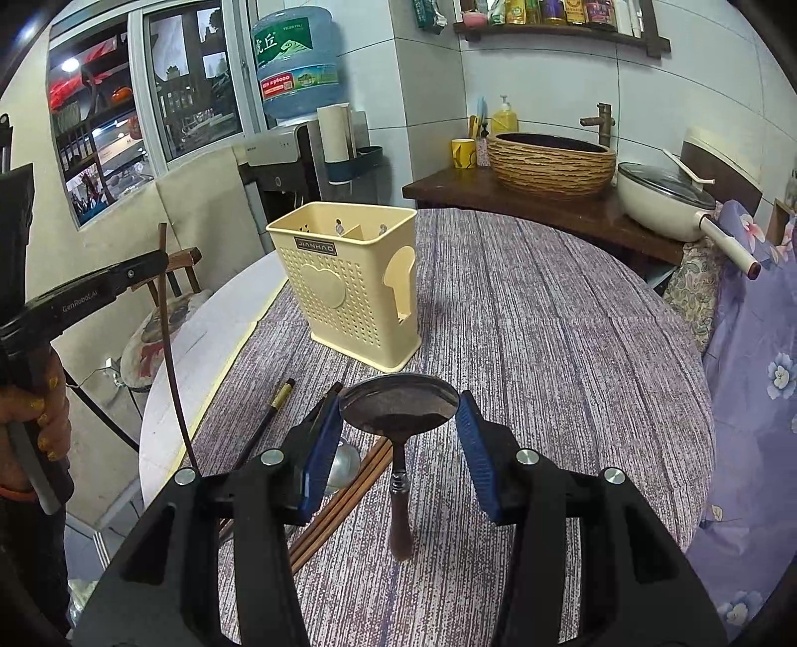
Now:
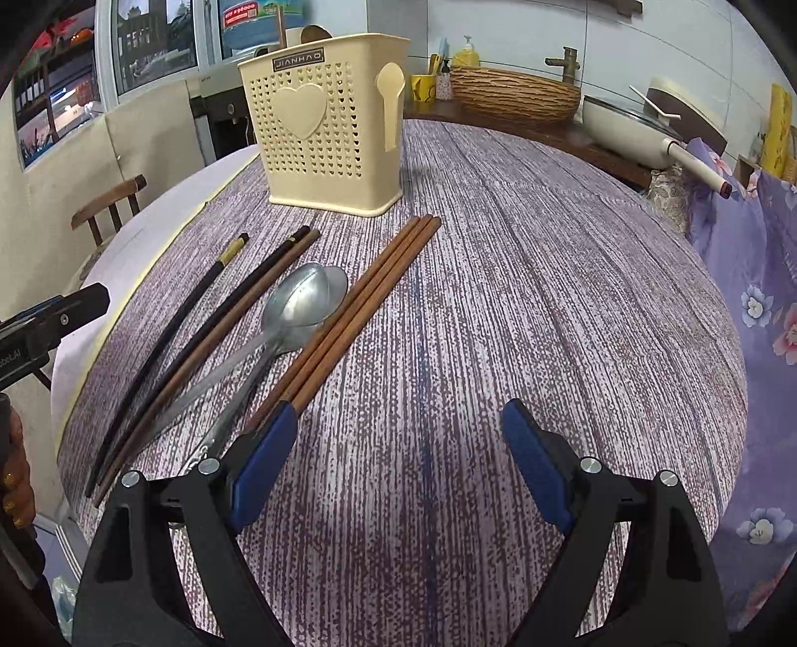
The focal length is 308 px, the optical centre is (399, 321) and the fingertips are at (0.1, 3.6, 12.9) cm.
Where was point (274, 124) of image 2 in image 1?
[305, 287]
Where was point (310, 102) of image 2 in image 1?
[332, 284]
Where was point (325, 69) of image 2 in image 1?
[339, 262]
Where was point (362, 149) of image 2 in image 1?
[378, 327]
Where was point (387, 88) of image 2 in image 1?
[394, 276]
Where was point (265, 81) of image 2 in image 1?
[292, 252]
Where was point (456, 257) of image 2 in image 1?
[449, 426]
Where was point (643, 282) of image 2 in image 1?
[616, 438]
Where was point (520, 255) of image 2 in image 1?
[504, 421]
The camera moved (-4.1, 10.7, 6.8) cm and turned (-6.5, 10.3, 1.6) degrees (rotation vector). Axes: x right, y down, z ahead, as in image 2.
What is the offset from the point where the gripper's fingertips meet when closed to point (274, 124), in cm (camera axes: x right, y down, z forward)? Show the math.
In image 1: (305, 287)
Lens distortion: too large to triangulate
Estimated depth ≈ 21.1 cm
Right of the camera ≈ -10.9 cm
Down from the camera ≈ -17.1 cm
From the fingertips = (right, down, depth) - fingertips = (-10.9, -17.1, 21.1) - (0.1, 3.6, 12.9) = (-11.0, -20.7, 8.2) cm
Would closing now pinch that exact spot? no
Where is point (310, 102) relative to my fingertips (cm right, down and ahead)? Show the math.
In image 1: (332, 284)
Lens distortion: too large to triangulate
Estimated depth ≈ 18.4 cm
Right of the camera ≈ -6.8 cm
Down from the camera ≈ -16.8 cm
From the fingertips = (right, down, depth) - fingertips = (-6.8, -16.8, 18.4) - (0.1, 3.6, 12.9) = (-6.9, -20.4, 5.5) cm
Would closing now pinch that exact spot? no
